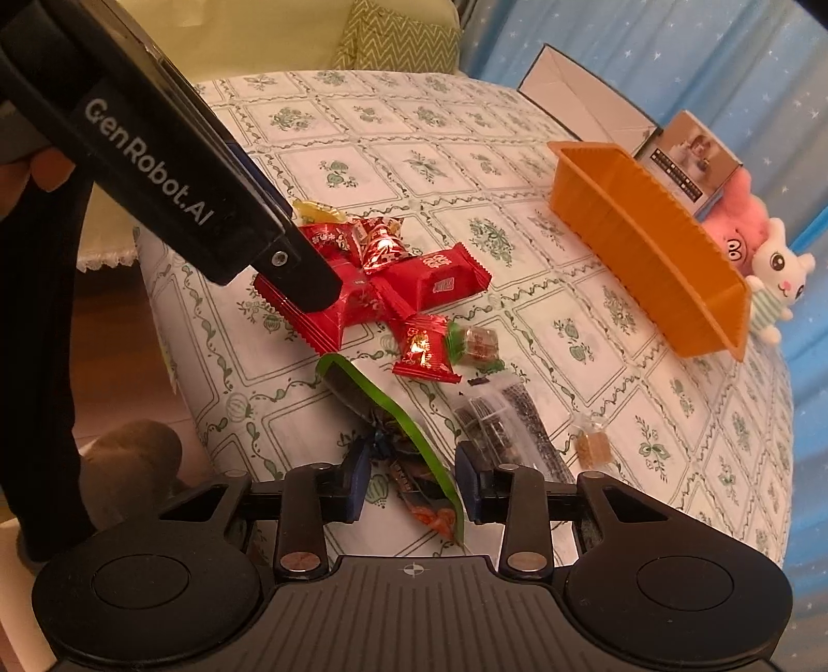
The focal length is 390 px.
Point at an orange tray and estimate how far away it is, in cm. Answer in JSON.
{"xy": [642, 234], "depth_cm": 27.5}
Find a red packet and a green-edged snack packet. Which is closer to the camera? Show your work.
Red packet: pixel (446, 276), depth: about 20.9 cm
Green-edged snack packet: pixel (366, 388), depth: about 14.3 cm
Compare the depths: 14.3 < 20.9
Closer to the camera: green-edged snack packet
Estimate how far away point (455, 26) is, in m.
1.016
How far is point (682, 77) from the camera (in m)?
0.579
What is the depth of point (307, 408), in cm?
17.0
